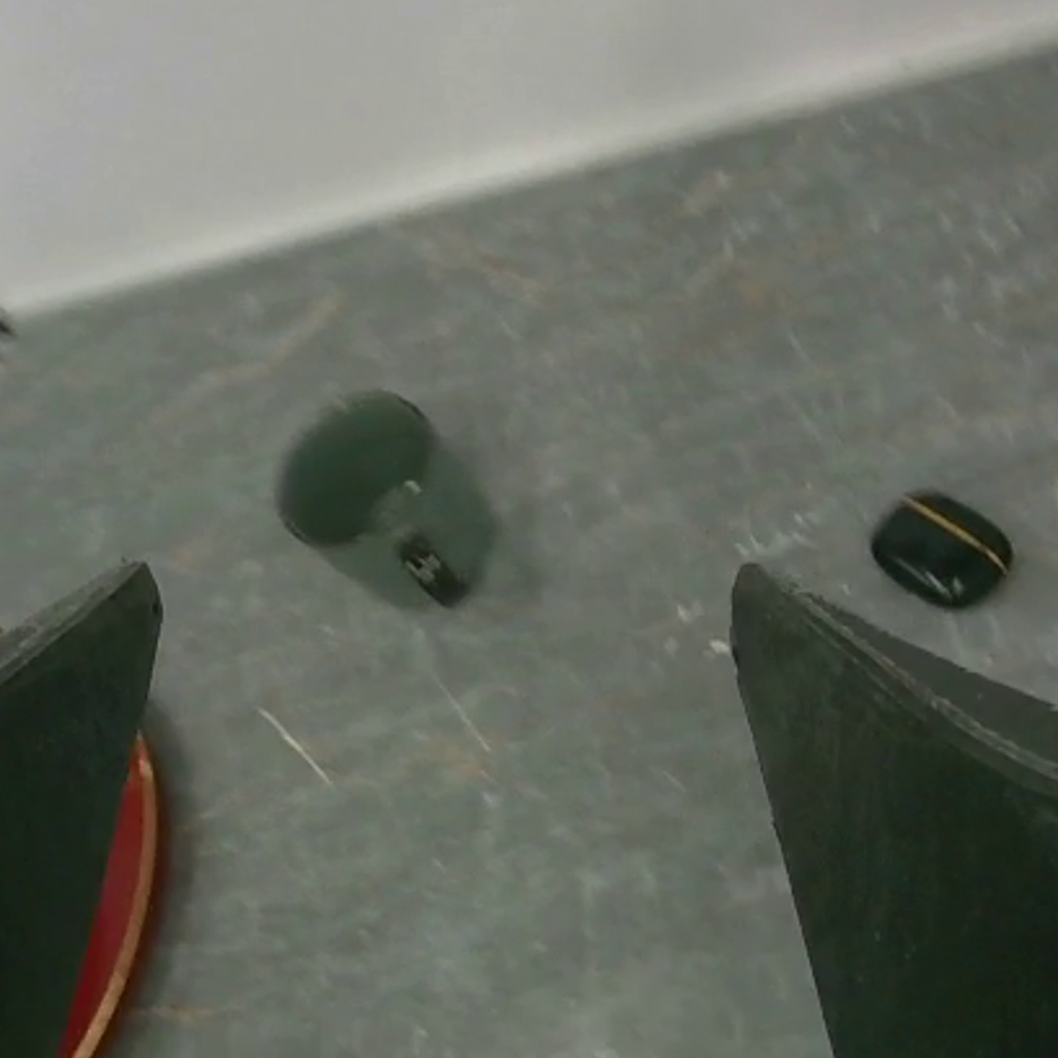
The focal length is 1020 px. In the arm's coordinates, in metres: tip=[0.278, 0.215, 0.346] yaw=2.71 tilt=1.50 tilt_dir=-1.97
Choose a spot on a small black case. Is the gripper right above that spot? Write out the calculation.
Small black case: at (942, 544)
Going straight down, the gripper lands at: (819, 958)
Error right in the picture ~ 0.087 m
Error up in the picture ~ 0.151 m
Picture right, in the arm's axes = (cos(yaw), sin(yaw)) = (cos(2.71), sin(2.71)) = (-0.908, 0.418)
Picture up, in the arm's axes = (-sin(yaw), cos(yaw)) = (-0.418, -0.908)
Move = error right * picture right + error up * picture up = 0.087 * (-0.908, 0.418) + 0.151 * (-0.418, -0.908) = (-0.142, -0.101) m
Target = tip + move = (0.278, 0.215) + (-0.142, -0.101) = (0.136, 0.114) m
Length of the move = sqrt((-0.142)**2 + (-0.101)**2) = 0.174 m
Lined up (within 0.02 m)? 0.174 >= 0.02, so no
